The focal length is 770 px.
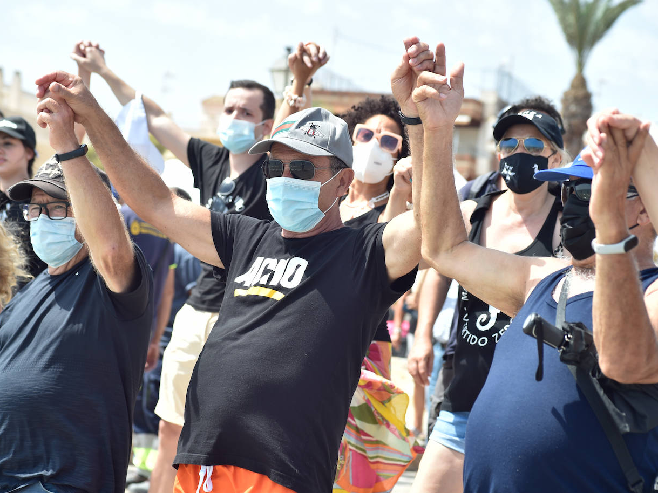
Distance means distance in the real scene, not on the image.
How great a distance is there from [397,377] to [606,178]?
7525 millimetres

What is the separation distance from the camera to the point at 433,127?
2700 mm

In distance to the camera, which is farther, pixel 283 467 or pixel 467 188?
pixel 467 188

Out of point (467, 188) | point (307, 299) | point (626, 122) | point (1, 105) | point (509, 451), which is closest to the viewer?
point (626, 122)

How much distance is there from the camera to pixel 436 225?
9.11ft

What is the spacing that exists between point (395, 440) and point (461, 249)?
1394 millimetres

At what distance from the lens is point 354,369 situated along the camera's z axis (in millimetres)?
2966

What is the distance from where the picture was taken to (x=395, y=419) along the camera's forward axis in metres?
3.90

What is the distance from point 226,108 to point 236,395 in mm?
2911

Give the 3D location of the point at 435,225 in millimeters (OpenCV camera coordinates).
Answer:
(384, -75, 2778)

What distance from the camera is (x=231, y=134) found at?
5031 millimetres

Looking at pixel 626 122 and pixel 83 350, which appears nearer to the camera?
pixel 626 122

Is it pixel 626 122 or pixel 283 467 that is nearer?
pixel 626 122

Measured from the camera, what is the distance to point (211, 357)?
9.80 feet

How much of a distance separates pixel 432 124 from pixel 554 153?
5.09 ft

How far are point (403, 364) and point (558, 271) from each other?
732cm

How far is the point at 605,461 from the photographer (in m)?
2.31

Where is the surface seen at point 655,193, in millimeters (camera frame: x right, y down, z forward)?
(904, -147, 2142)

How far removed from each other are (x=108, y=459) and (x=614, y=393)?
2028mm

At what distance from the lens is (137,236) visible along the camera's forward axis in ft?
21.8

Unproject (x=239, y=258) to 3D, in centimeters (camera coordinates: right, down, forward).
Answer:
(-37, 5, 320)

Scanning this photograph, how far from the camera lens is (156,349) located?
648cm

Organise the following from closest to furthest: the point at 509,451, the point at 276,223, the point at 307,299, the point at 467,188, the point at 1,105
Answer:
1. the point at 509,451
2. the point at 307,299
3. the point at 276,223
4. the point at 467,188
5. the point at 1,105
